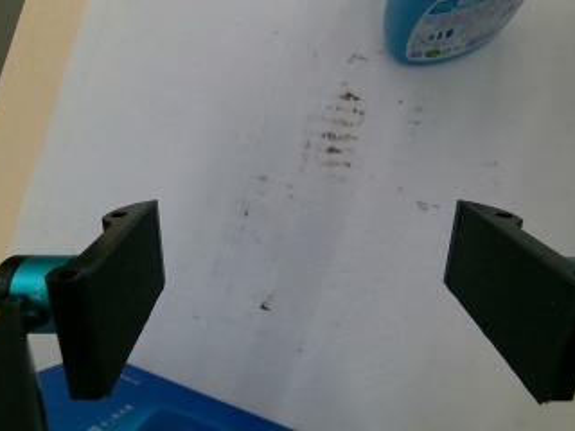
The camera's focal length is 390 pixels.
Report the depth value at the spot at <168, 309>.
A: 54.0 cm
B: 18.8 cm
C: 31.8 cm

C

Checking: how far is the spot at <338, 302> from my camera right now?
A: 30.0 cm
B: 20.7 cm
C: 43.6 cm
D: 63.3 cm

A

Depth to the spot at <369, 103>, please.
A: 52.6 cm
B: 31.1 cm

B

Estimate the distance from the camera to the spot at <430, 185>.
A: 29.9 cm
B: 43.6 cm

A

which is nearer, the spot at <110, 67> or the spot at <362, 273>
A: the spot at <362, 273>
B: the spot at <110, 67>

A

distance from camera to the spot at <49, 43>?
A: 68.0 cm
B: 38.1 cm
C: 21.4 cm
D: 121.2 cm

B

Please estimate how far the spot at <49, 43> lies from the spot at <369, 103>.
A: 21.1 cm
B: 13.8 cm
C: 49.8 cm
D: 32.4 cm

D

